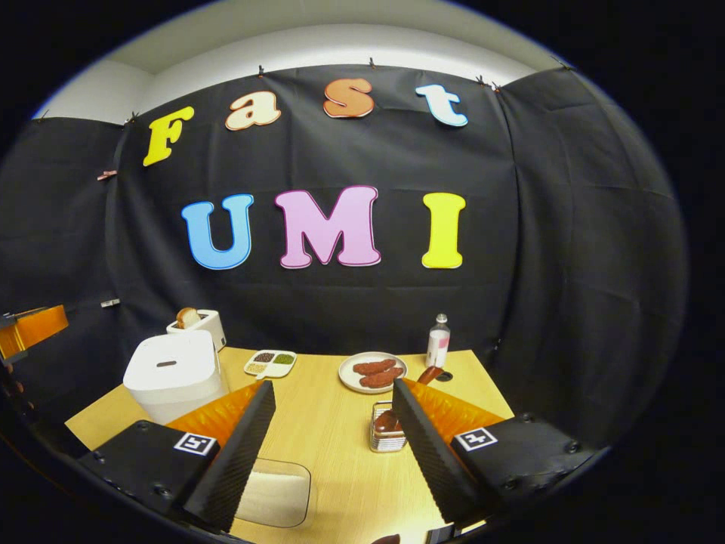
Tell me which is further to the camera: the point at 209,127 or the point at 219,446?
the point at 209,127

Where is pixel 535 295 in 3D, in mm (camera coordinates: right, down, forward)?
(705, 97, 790)

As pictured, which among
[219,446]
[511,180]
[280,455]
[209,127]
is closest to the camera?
[219,446]

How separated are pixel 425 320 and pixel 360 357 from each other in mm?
320

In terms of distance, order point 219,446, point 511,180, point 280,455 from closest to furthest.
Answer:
point 219,446 < point 280,455 < point 511,180

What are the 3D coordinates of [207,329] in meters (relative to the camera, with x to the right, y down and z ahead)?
(-0.537, 0.227, 0.701)

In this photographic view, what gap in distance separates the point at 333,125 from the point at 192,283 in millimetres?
899

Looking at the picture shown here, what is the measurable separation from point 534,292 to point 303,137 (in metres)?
1.117

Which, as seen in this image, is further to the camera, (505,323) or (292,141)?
(505,323)

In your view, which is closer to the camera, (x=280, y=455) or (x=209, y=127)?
(x=280, y=455)

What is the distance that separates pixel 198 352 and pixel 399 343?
0.722m

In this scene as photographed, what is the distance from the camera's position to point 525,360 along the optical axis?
777 mm

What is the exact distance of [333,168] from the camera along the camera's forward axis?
0.785 metres

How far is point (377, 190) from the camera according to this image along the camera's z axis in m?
0.814

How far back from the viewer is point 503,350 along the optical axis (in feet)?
2.963

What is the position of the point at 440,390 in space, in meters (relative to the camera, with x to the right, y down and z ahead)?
(0.227, 0.364, 0.572)

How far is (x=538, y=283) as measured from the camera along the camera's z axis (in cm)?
77.9

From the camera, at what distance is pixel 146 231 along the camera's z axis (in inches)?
26.25

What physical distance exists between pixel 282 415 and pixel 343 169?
881 mm

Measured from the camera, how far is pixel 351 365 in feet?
2.334

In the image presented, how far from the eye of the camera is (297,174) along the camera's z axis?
77.8cm

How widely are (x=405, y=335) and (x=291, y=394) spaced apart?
1.689ft

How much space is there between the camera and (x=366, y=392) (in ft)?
1.890
